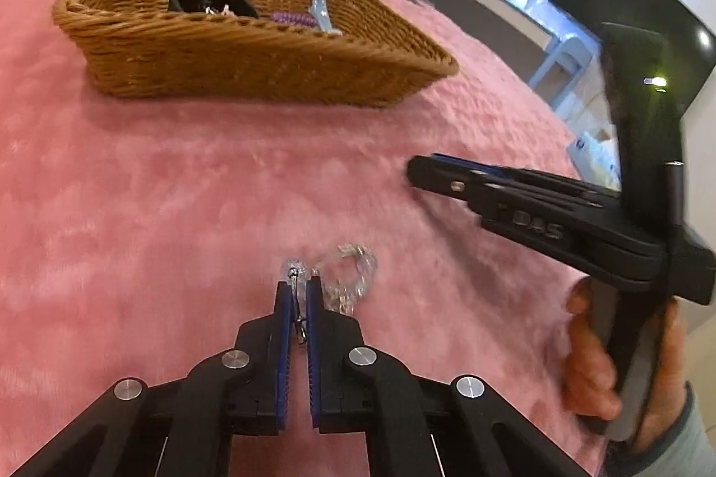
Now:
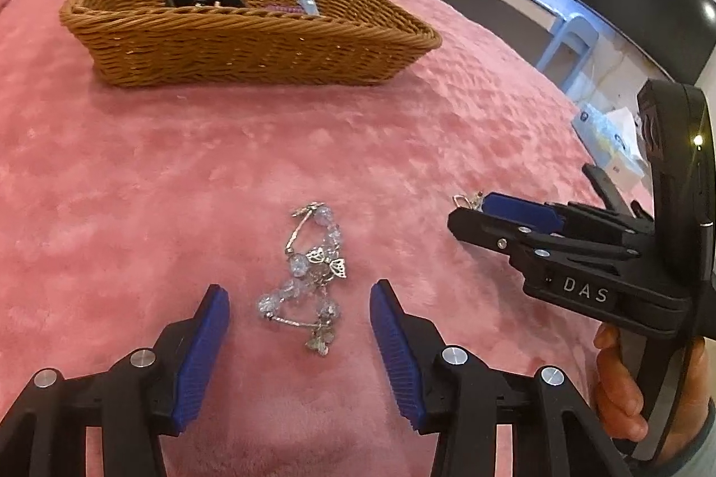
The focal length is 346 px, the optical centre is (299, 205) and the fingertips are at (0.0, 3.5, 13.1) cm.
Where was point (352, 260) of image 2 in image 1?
[371, 313]
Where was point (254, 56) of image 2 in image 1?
[264, 71]
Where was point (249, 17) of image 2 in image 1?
[267, 31]
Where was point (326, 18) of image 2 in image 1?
[346, 37]
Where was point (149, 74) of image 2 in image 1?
[148, 85]
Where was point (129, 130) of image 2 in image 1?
[126, 150]
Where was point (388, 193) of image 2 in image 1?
[404, 234]
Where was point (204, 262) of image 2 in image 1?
[214, 321]
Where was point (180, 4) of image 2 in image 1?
[189, 7]
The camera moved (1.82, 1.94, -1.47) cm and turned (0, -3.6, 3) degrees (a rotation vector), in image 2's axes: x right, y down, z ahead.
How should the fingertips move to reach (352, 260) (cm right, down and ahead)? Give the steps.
Same point in image 1: (371, 313)
Lens distortion: too large to triangulate
Estimated depth ≈ 15.5 cm
Right of the camera = (x − centre x) × depth / focal length = (352 − 299) × 15.5 / 346 = 2.4 cm
Down from the camera = (y − centre y) × depth / focal length = (260 − 205) × 15.5 / 346 = 2.5 cm
From the fingertips = (right, down, depth) − fingertips = (2.4, 2.5, 15.5) − (0.0, 3.5, 13.1) = (2.4, -1.0, 2.4) cm
Between the fingers? no
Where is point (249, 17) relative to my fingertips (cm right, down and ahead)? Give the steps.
Same point in image 1: (267, 31)
Lens distortion: too large to triangulate
Estimated depth ≈ 17.4 cm
Right of the camera ≈ -2.9 cm
Down from the camera ≈ -10.7 cm
From the fingertips = (right, down, depth) − fingertips = (-2.9, -10.7, 17.4) − (0.0, 3.5, 13.1) = (-2.9, -14.2, 4.3) cm
Between the fingers? no
